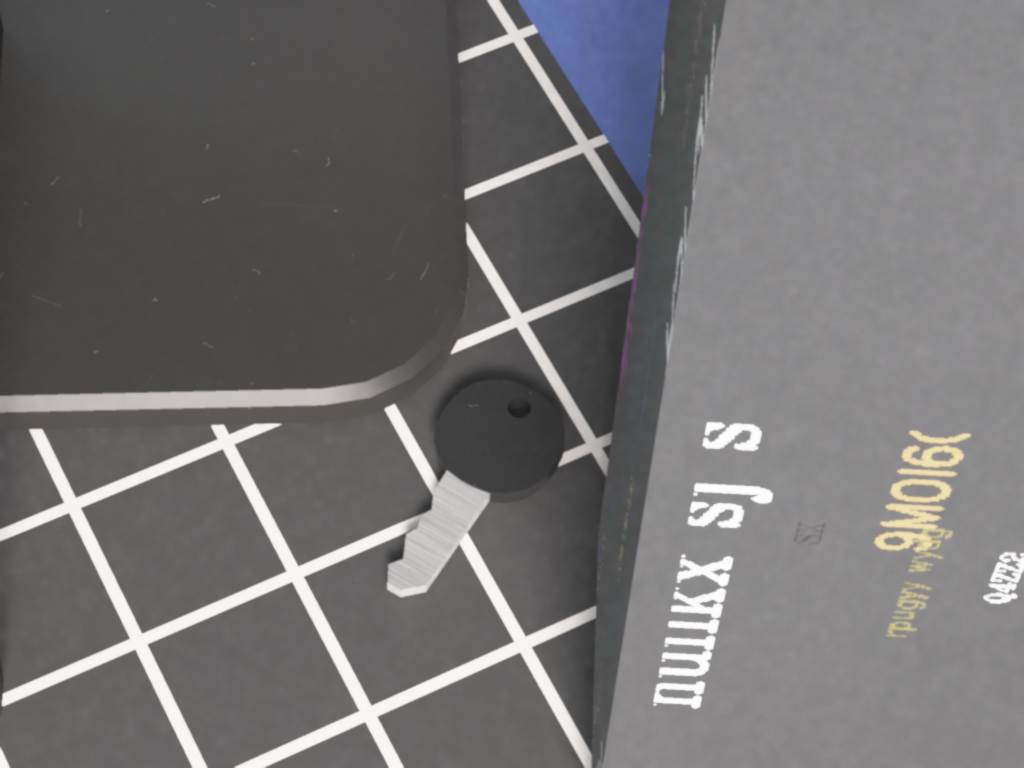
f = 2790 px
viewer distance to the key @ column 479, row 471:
470 millimeters
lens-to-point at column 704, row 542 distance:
348 millimeters
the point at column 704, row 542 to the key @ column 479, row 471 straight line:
126 millimeters
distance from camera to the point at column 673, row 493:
337 millimeters
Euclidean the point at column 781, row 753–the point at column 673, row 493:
79 millimeters
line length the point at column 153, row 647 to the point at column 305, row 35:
121 millimeters
